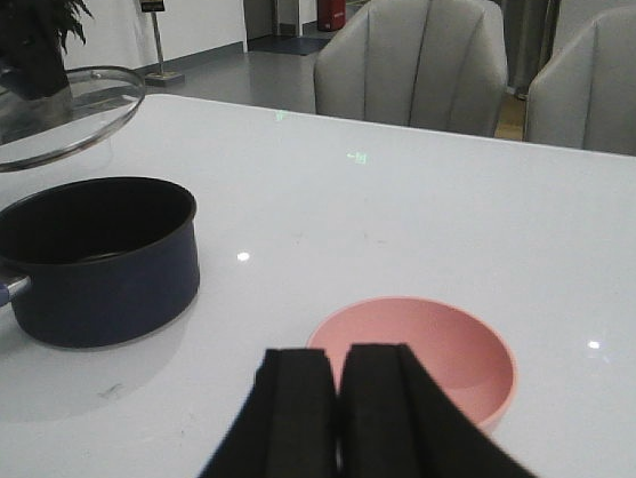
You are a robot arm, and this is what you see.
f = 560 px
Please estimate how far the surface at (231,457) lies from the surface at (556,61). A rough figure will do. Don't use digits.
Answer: One hundred twenty-seven centimetres
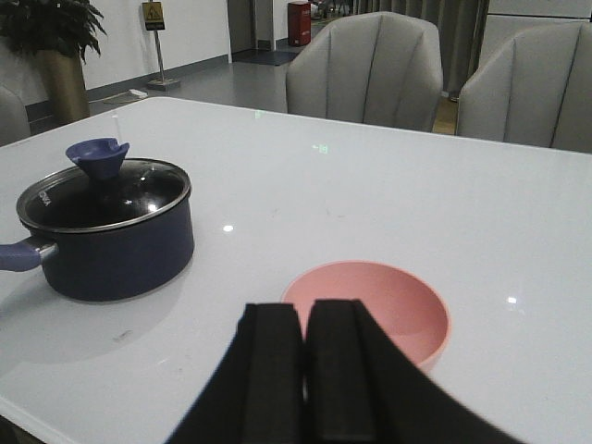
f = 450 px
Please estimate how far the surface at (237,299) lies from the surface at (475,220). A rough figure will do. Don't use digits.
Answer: Thirty-four centimetres
